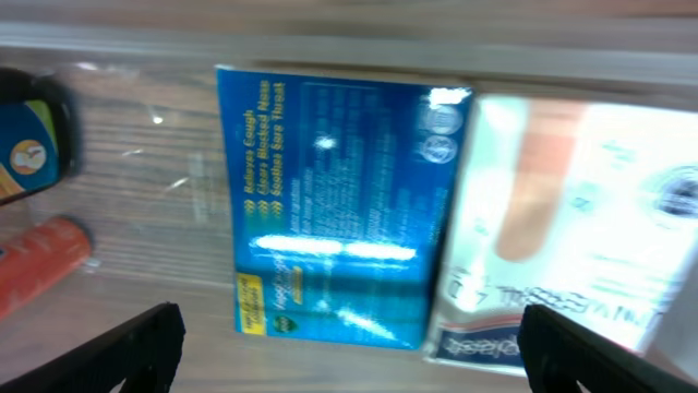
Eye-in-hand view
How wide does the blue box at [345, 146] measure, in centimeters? 7.8 cm
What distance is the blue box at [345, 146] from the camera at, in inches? 4.8 in
